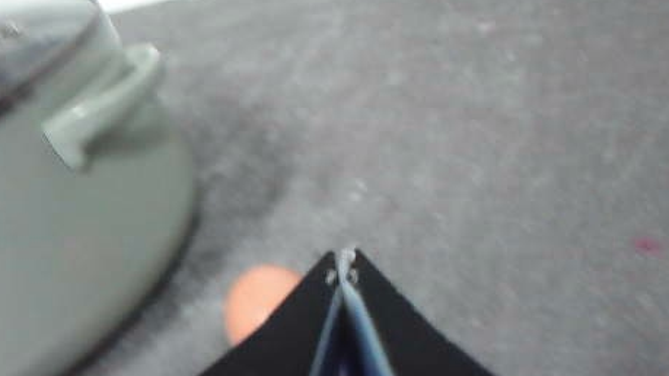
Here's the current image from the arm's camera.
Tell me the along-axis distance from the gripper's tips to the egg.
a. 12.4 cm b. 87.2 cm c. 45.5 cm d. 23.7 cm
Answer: a. 12.4 cm
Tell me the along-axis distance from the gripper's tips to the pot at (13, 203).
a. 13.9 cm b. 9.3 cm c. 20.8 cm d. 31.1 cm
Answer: a. 13.9 cm
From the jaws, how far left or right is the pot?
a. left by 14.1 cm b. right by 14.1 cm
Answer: a. left by 14.1 cm
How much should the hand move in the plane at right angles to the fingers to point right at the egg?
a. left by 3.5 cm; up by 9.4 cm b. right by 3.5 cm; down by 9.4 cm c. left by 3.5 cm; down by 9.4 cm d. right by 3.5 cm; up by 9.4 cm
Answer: c. left by 3.5 cm; down by 9.4 cm
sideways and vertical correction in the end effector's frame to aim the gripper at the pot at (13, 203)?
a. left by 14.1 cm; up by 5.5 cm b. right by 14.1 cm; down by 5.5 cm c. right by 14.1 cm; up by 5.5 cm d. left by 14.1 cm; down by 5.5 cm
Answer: d. left by 14.1 cm; down by 5.5 cm
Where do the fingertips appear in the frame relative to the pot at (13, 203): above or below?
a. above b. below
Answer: b. below
